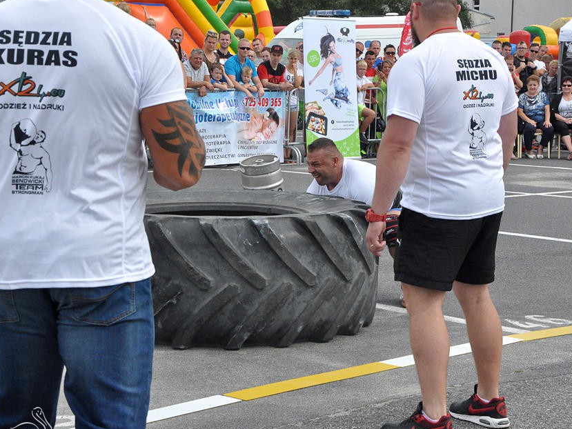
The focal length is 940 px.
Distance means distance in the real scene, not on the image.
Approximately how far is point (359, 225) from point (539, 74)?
15063 millimetres

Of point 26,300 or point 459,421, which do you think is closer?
point 26,300

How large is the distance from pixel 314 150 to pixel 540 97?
13583mm

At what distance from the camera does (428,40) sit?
373 centimetres

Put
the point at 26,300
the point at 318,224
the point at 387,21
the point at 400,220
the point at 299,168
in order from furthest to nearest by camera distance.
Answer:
the point at 387,21
the point at 299,168
the point at 318,224
the point at 400,220
the point at 26,300

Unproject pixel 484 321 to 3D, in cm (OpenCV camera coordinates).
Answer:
(84, 45, 395)

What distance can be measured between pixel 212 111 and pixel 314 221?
10435mm

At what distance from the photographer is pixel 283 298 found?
16.6ft

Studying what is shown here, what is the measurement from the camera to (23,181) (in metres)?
2.31

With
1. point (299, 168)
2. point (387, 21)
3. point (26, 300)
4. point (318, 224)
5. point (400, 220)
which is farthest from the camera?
point (387, 21)

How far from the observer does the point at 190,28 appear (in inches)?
891

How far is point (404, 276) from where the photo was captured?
3.78 metres

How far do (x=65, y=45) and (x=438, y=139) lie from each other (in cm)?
186

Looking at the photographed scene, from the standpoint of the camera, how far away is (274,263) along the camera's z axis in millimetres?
5048

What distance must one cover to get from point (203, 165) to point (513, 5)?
68304 mm

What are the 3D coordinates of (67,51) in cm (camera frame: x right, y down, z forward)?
(-53, -39, 228)

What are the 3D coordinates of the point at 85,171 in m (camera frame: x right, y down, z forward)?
(-0.49, -0.11, 2.31)

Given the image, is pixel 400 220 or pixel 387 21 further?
pixel 387 21

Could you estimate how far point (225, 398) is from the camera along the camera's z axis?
430 centimetres

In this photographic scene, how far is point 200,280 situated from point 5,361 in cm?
262

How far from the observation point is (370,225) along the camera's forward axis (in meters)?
3.85

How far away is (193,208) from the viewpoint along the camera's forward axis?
20.4ft

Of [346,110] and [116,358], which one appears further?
[346,110]
